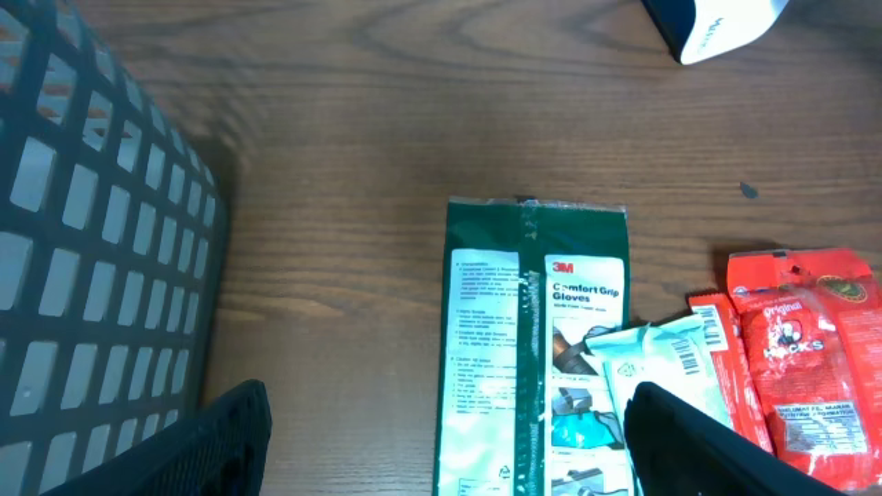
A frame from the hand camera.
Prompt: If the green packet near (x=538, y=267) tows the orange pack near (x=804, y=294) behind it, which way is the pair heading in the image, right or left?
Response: Left.

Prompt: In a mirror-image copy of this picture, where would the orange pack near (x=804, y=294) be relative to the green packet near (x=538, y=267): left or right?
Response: Left.

